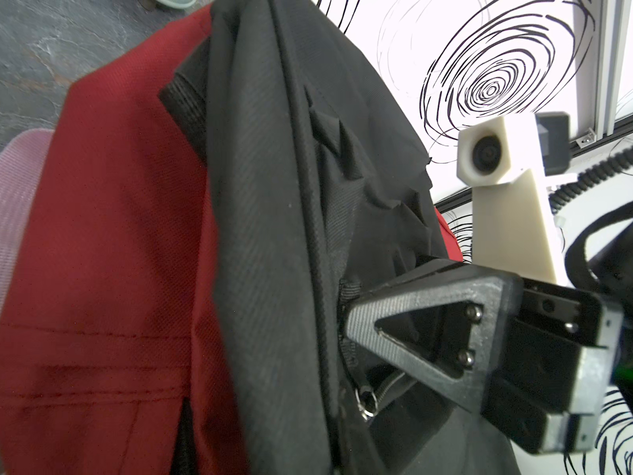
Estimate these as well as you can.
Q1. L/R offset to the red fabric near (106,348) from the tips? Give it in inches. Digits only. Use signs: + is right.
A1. -3.0

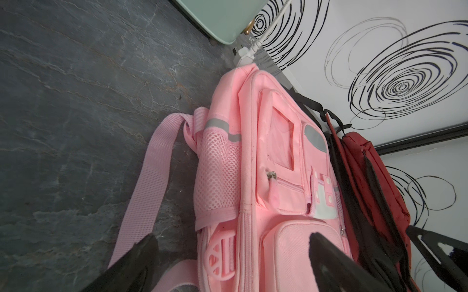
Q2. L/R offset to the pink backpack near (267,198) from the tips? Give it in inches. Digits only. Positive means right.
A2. 1.4

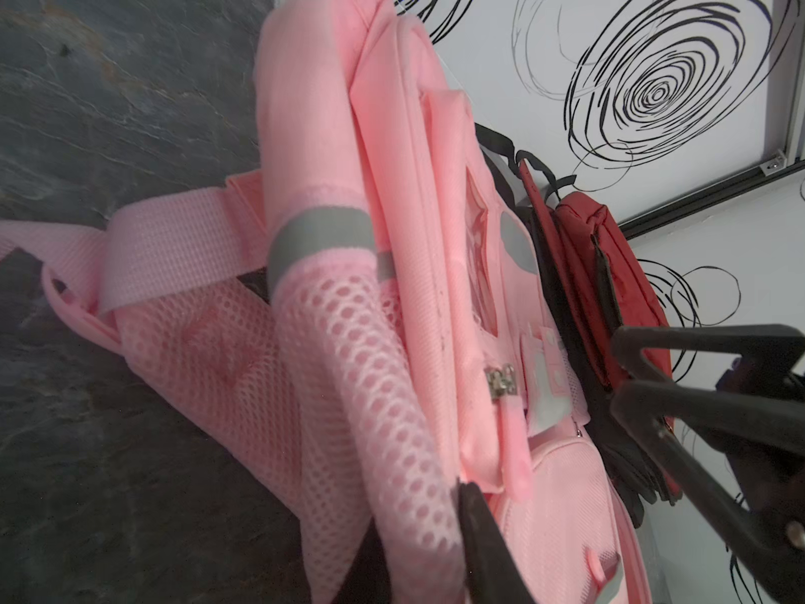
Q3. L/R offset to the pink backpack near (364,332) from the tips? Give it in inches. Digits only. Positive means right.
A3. -0.5

